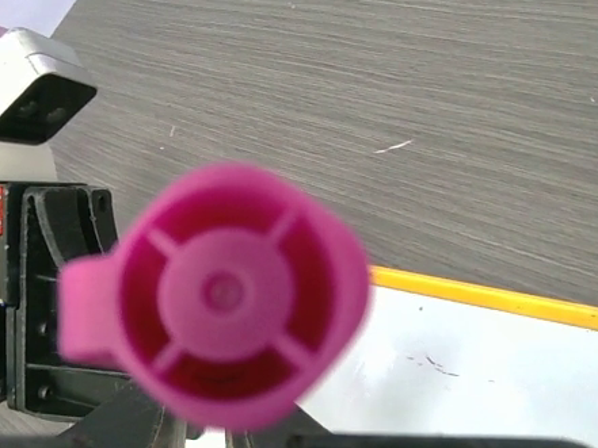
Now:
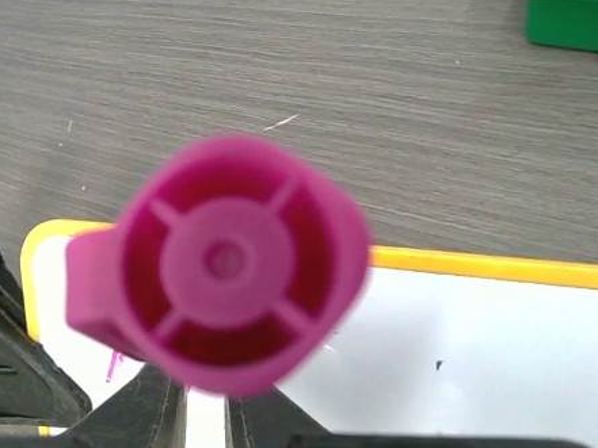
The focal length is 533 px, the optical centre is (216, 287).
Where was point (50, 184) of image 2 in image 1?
[149, 186]
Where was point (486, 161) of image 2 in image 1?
out of view
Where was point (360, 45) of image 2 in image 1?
[484, 74]
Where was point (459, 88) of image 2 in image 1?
[592, 127]
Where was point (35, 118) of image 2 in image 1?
[138, 120]
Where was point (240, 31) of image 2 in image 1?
[355, 50]
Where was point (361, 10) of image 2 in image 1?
[488, 38]
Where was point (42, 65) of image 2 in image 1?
[147, 68]
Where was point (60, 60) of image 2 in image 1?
[166, 64]
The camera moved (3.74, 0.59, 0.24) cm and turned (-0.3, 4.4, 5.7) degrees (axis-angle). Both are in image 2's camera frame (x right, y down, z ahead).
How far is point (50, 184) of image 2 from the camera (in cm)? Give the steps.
Match in image 1: (149, 186)
Lens distortion: small
Corrected for the turn = (149, 186) rotated by (0.3, -4.4, -5.7) degrees = (97, 191)
Disparity in x = 97 − 50 = 47 px
Pixels from centre = 97 − 216 = -119 px
Depth = (focal length × move right − pixels from centre × move ahead) ÷ disparity = (533 × 3.74 − (-119) × 0.24) ÷ 47 = (1993.42 − (-28.56)) ÷ 47 = 2021.98 ÷ 47 = 43.0 cm
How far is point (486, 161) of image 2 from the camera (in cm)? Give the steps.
Match in image 1: out of view, so can't triangulate
Estimated depth ≈ 29.3 cm
